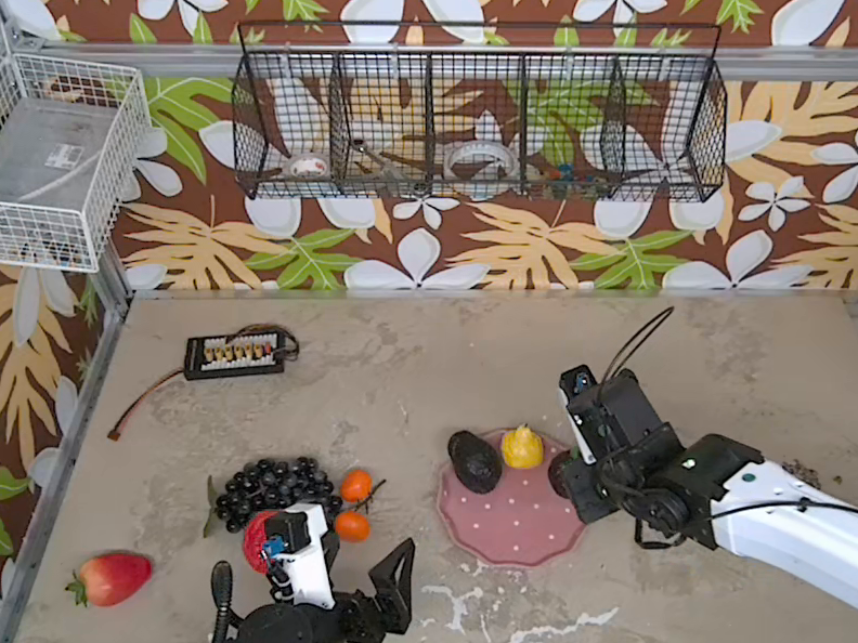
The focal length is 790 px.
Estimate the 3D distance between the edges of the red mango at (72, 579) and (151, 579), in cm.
8.4
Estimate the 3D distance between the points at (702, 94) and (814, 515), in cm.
60.3
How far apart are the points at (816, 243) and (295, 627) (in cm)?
96.3
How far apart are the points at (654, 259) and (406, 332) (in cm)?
39.4
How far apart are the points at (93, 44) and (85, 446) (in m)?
0.509
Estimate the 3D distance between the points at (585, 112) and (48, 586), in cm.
86.5
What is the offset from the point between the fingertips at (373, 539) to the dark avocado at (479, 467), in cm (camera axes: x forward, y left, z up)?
16.3, -11.2, 5.4
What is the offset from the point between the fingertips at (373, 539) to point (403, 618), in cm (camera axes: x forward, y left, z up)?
-7.8, -3.6, -5.6
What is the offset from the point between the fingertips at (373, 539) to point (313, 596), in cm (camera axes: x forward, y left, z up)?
-9.9, 4.2, -3.0
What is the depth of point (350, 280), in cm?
125.1
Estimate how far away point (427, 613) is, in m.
0.910
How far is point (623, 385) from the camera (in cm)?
66.7
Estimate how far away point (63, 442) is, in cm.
110.8
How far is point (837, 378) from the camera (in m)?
1.142
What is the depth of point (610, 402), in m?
0.660
